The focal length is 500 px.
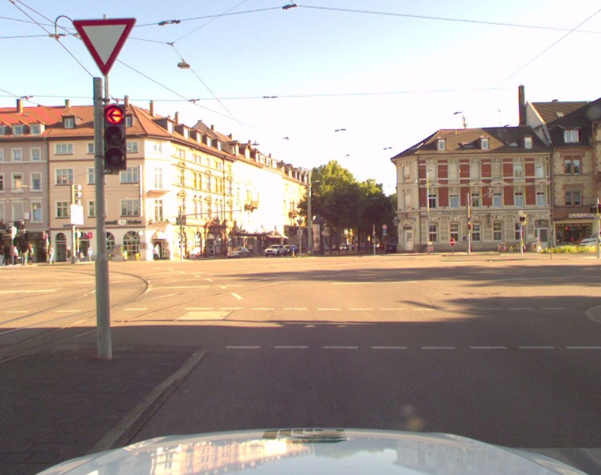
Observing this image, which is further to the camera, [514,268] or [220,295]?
[514,268]

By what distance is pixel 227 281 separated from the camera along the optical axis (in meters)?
18.0

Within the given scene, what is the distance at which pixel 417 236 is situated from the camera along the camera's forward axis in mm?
57618

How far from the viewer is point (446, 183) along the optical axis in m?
57.5

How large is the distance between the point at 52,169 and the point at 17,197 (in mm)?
5210

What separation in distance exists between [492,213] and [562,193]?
843 centimetres

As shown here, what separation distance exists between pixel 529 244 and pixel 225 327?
5598 cm

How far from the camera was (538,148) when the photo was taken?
57280 millimetres

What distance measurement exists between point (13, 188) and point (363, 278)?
177 ft

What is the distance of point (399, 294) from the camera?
43.4 ft

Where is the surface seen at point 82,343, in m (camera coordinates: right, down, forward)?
(-3.14, 1.51, 7.21)

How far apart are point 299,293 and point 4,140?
57194 millimetres

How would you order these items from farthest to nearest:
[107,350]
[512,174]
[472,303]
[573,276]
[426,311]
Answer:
1. [512,174]
2. [573,276]
3. [472,303]
4. [426,311]
5. [107,350]

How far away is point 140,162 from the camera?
57925 mm

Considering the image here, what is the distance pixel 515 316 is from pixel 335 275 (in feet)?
34.9

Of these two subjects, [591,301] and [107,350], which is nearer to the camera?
[107,350]

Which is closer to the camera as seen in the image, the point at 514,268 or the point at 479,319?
the point at 479,319

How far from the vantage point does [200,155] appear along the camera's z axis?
66941mm

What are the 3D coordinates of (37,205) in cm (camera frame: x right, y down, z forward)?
(-3089, -369, 5859)

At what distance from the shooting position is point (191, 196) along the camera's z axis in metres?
64.2

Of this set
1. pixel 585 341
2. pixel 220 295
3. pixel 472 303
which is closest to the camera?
pixel 585 341

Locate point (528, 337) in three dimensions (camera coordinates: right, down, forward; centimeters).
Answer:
(353, 151, 774)

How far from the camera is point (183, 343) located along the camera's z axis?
23.6 feet
